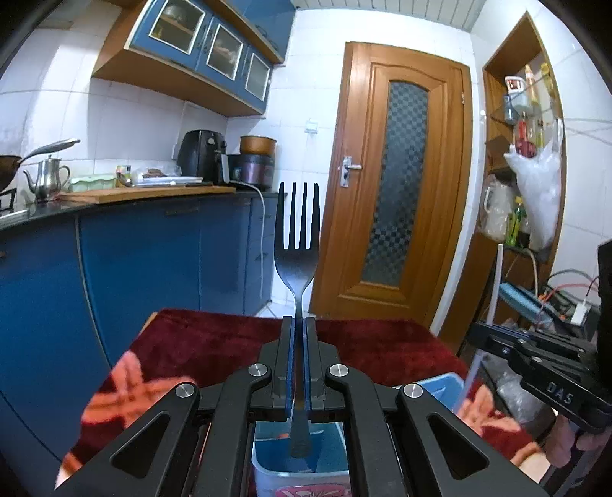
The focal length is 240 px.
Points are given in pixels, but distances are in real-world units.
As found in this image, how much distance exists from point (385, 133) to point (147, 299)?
138.2cm

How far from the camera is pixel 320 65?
115.7 centimetres

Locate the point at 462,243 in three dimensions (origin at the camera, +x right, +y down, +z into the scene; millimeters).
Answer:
(985, -110, 1194)

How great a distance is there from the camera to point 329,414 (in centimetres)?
6.6

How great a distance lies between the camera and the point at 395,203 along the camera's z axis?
125.4cm

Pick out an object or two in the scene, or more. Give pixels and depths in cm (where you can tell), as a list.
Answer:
- metal fork [297,264]: 13.2 cm
- wooden door [398,191]: 123.2 cm
- light blue divided box [302,463]

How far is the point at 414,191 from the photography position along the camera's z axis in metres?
1.210

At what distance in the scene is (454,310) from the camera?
1.154 metres

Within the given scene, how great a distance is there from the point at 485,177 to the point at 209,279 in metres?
1.500

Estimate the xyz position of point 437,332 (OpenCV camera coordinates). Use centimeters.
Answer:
(90.5, 46.8, 132.5)

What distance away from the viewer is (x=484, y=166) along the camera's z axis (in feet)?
3.167

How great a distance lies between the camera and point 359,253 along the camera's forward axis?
4.486ft

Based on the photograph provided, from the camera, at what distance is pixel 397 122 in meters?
1.110

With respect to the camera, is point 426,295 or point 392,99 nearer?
point 392,99

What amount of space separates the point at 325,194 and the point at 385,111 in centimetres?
63.8

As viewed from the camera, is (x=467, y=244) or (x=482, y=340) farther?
(x=467, y=244)

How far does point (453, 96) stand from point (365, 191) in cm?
90.8

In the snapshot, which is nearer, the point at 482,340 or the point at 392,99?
the point at 482,340
